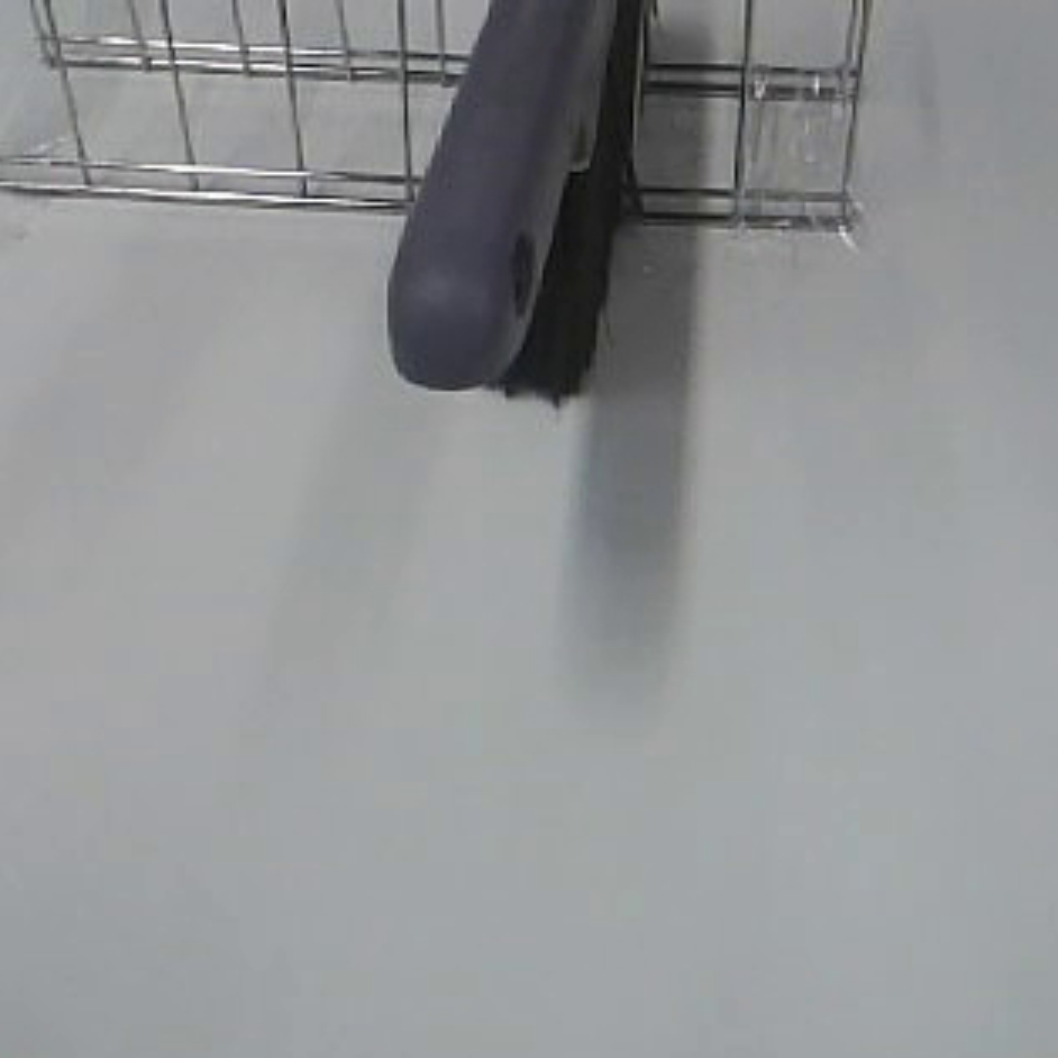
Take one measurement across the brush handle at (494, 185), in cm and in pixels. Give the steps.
Actual span ≈ 3.1 cm
Edges: (431, 162), (558, 208)
Span in the image = sqrt((558 - 431)^2 + (208 - 162)^2) = 135 px
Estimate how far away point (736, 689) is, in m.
0.44
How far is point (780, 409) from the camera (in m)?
0.51
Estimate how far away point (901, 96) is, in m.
0.62
